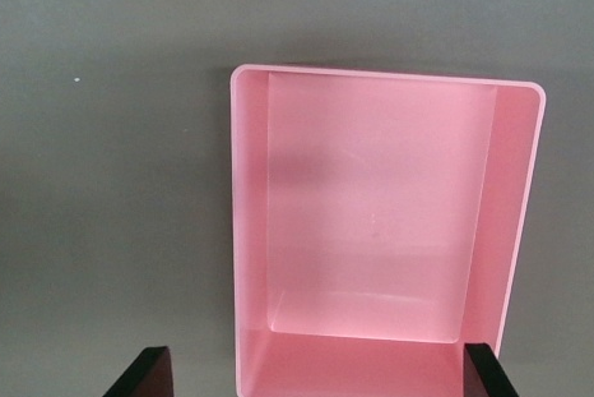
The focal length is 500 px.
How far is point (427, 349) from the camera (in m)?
0.55
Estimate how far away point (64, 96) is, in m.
0.48
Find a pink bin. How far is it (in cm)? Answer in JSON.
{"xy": [374, 222], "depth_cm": 51.5}
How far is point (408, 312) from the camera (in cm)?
54.7
